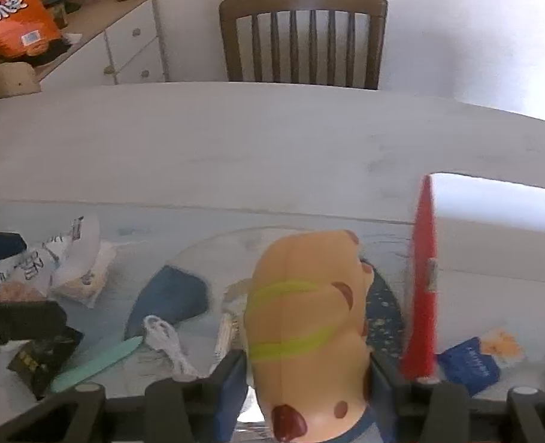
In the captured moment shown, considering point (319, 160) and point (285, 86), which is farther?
point (285, 86)

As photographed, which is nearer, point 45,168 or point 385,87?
point 45,168

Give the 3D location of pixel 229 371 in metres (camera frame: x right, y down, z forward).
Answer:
(-0.012, 0.039, 0.113)

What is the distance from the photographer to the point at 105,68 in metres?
1.053

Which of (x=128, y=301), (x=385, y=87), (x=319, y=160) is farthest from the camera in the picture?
(x=385, y=87)

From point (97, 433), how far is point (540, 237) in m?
0.394

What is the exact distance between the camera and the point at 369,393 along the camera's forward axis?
4.65 inches

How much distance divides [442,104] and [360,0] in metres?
0.619

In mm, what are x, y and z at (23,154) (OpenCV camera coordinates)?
(-400, -113, 632)

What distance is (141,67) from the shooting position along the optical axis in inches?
49.05

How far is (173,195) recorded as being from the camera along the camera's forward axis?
1.704 ft

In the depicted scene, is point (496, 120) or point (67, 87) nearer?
point (496, 120)

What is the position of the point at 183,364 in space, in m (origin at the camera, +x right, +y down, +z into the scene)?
(-0.074, 0.115, 0.347)

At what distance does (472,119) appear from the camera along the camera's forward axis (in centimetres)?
61.0

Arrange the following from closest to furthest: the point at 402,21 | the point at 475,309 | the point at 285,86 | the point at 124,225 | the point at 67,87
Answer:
the point at 475,309 < the point at 124,225 < the point at 285,86 < the point at 67,87 < the point at 402,21

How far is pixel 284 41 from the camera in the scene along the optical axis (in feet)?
4.033

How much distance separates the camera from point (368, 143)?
22.44 inches

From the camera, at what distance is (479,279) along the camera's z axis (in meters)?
0.394

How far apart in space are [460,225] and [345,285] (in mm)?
272

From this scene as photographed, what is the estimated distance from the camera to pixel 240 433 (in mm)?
308

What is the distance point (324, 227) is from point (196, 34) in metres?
1.093

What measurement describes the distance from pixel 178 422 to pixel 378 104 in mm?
633

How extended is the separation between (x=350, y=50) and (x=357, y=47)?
0.025 metres
